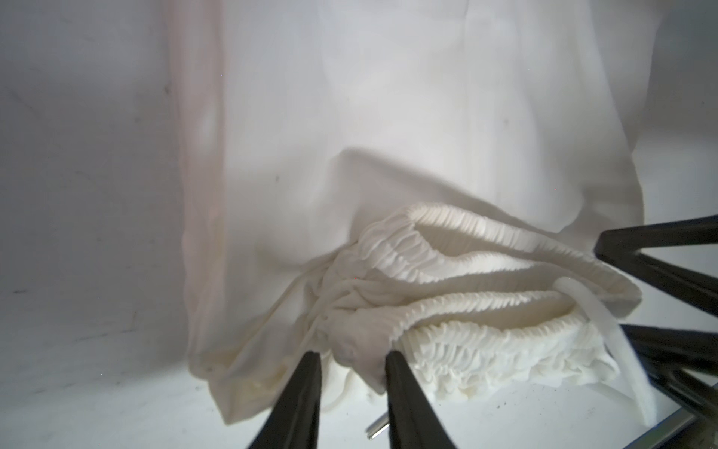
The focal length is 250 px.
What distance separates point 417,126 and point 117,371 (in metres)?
0.15

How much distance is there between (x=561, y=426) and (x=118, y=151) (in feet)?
1.15

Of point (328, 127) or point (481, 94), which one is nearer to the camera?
point (328, 127)

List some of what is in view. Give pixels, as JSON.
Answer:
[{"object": "loose drawstring", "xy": [606, 322]}]

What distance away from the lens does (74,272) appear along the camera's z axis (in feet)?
0.28

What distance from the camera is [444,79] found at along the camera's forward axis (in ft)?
0.36

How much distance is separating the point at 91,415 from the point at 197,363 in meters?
0.04

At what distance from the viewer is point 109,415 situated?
0.10 m

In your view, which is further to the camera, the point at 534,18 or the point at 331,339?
the point at 534,18

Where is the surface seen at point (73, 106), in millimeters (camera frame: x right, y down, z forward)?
(-91, -34, 80)

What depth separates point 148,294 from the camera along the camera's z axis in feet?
0.31

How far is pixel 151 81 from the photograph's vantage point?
0.09m

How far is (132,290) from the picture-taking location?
93 millimetres

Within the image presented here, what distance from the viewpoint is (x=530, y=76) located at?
131mm

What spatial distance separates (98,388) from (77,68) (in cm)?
10.5

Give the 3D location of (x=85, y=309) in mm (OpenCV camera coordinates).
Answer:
(-96, 30, 88)

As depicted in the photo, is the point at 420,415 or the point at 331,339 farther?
the point at 331,339

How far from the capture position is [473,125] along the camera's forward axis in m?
0.12
